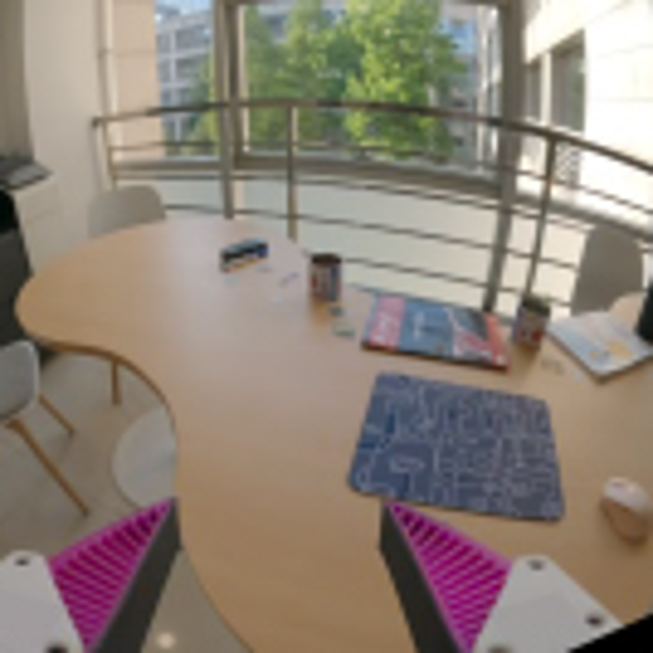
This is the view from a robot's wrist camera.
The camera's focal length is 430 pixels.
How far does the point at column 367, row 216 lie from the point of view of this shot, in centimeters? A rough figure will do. The point at column 367, row 216 lies at roughly 223cm from the camera.
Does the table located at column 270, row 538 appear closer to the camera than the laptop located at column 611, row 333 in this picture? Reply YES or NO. YES
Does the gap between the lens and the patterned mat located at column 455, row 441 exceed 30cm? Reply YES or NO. YES
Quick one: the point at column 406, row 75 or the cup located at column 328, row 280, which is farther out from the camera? When the cup located at column 328, row 280 and the point at column 406, row 75 are compared by camera distance, the farther is the point at column 406, row 75.
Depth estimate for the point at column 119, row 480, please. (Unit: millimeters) Relative to the camera, the point at column 119, row 480 sits at a depth of 1352mm.
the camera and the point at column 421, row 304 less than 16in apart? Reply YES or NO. NO
